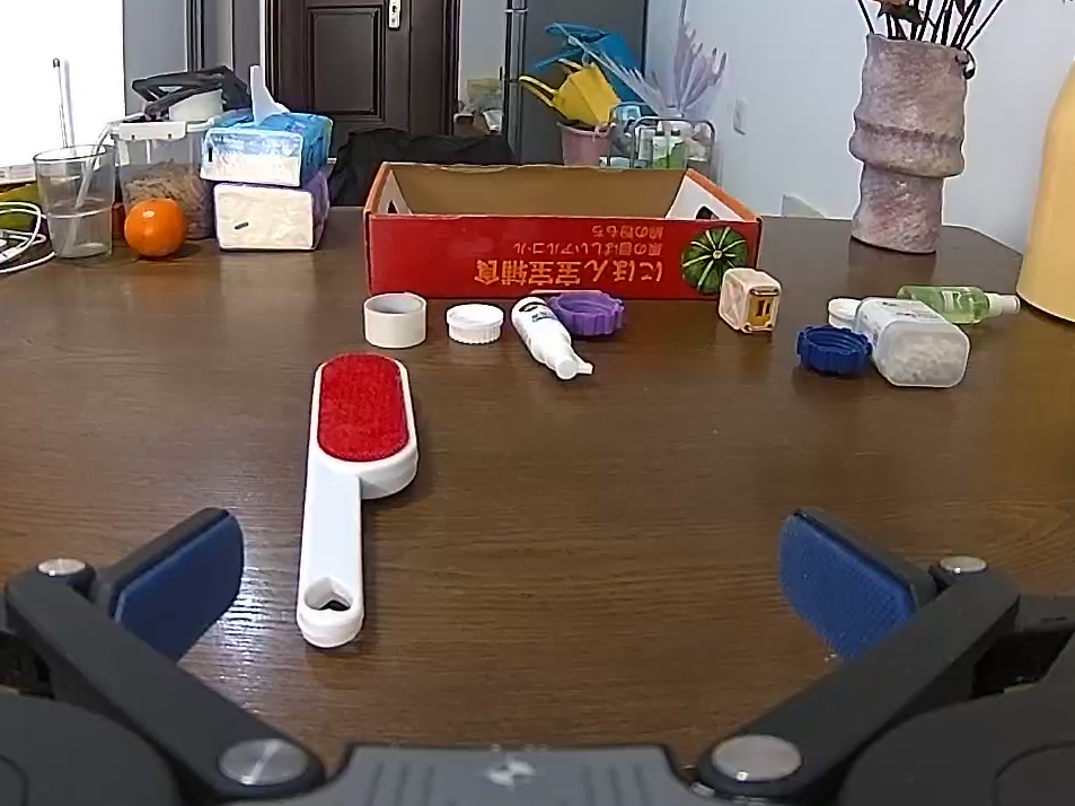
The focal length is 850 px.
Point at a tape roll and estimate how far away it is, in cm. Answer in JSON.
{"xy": [395, 322], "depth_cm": 58.3}
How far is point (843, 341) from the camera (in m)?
0.584
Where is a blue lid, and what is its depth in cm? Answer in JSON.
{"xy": [834, 352], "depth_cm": 55.9}
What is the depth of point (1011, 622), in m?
0.080
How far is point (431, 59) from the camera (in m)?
4.893
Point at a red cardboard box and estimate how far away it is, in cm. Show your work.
Position in the image: (446, 230)
Endpoints: (365, 230), (758, 234)
Size in pixels = √((758 − 365)² + (234 − 230)²) = 393 px
True size ≈ 32.2 cm
Distance from the camera = focal length × true size ÷ size in pixels = 850 × 32.2 ÷ 393 = 69.6 cm
